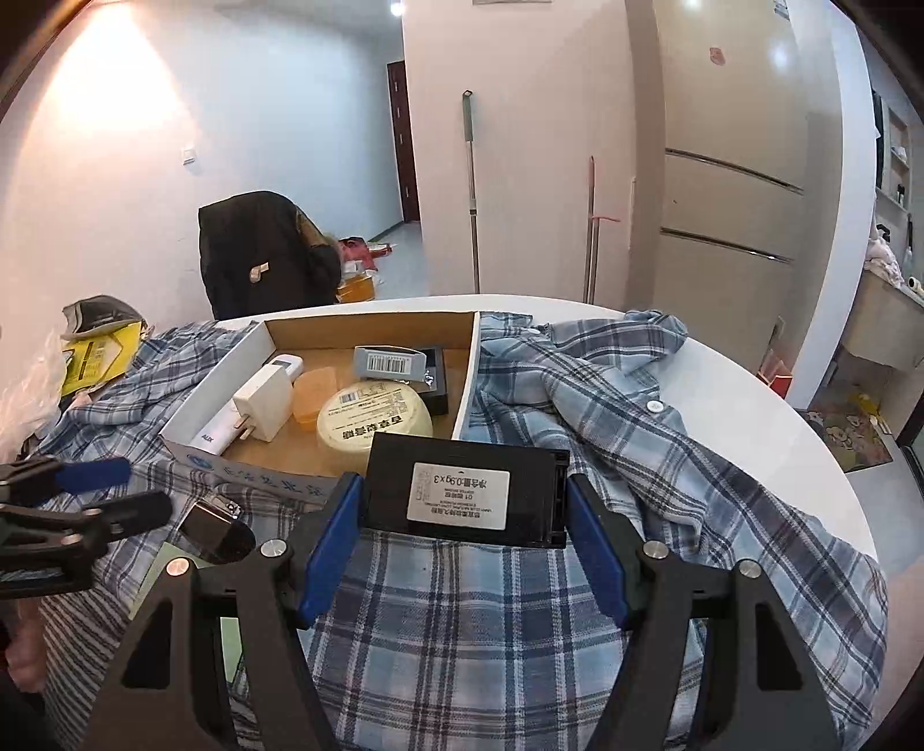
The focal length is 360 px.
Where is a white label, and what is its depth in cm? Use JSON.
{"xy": [460, 496], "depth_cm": 10.9}
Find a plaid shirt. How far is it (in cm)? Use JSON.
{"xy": [440, 645], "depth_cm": 14.0}
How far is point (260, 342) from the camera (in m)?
0.339
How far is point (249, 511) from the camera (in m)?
0.200
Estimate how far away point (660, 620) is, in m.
0.049
